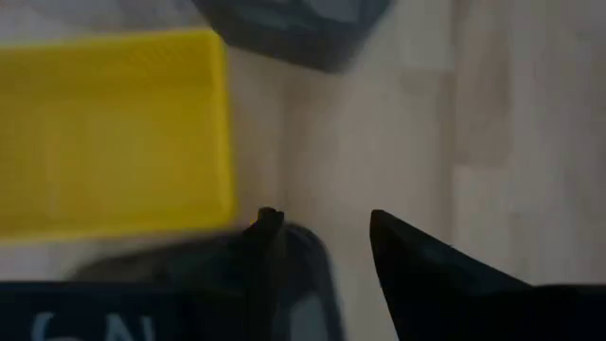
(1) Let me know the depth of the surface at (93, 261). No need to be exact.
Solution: 0.23 meters
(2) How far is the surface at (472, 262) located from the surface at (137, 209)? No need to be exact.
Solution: 0.23 meters
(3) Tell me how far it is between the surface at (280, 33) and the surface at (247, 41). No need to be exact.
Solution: 0.04 meters
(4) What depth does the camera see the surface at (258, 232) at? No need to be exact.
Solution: 0.08 meters
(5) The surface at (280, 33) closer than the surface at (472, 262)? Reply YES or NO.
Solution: NO
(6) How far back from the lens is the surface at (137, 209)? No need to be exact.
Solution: 0.23 meters
